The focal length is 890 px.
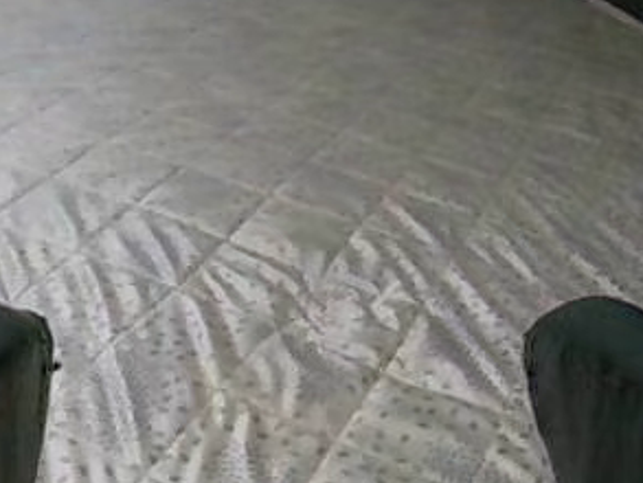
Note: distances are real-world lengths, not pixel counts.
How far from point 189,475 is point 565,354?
20.49 inches

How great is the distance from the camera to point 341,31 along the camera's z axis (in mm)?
1315

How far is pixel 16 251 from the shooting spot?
2.462 feet

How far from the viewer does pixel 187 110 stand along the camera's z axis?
1.021 meters

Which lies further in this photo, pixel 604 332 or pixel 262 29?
pixel 262 29

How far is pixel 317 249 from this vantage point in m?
0.836

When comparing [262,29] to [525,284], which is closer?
[525,284]

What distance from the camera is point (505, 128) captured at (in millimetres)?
1131

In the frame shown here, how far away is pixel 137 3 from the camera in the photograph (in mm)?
1279

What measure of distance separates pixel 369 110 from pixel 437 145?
10.3 cm

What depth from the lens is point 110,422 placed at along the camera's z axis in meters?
0.611

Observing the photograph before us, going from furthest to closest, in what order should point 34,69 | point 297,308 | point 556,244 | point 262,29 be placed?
point 262,29
point 34,69
point 556,244
point 297,308

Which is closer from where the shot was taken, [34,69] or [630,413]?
[630,413]

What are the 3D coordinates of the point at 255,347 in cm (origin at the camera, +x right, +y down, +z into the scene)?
(-5.3, 8.5, 70.4)

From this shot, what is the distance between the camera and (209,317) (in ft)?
2.383

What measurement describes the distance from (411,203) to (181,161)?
242mm

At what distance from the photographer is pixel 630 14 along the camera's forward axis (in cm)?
157.7

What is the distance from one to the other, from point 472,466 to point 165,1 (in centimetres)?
90.3

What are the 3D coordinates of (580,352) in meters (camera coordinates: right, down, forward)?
(0.027, 0.012, 0.096)

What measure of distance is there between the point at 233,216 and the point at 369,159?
207 mm

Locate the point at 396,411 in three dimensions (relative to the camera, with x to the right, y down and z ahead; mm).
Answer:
(55, 128, 674)

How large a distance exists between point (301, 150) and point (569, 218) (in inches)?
11.46

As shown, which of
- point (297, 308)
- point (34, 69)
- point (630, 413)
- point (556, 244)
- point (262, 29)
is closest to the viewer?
point (630, 413)
